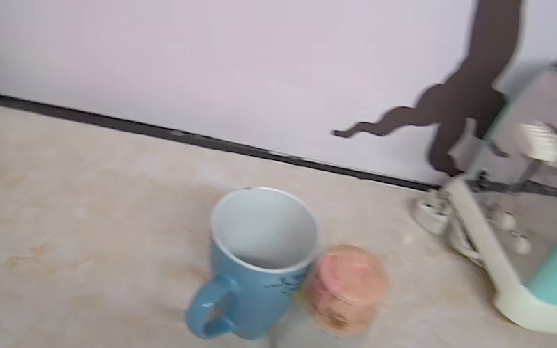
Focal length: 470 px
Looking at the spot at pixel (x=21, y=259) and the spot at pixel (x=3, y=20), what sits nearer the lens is the spot at pixel (x=21, y=259).
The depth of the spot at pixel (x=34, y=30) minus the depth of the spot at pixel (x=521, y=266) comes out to 8 cm.
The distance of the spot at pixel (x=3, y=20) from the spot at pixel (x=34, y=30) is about 4 cm.
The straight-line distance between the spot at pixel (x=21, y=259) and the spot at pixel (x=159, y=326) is 14 cm.
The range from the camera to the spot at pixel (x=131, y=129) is 58 cm.
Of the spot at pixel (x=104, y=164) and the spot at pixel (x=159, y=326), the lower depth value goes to the spot at pixel (x=159, y=326).
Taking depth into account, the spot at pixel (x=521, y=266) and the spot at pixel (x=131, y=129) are 44 cm apart.
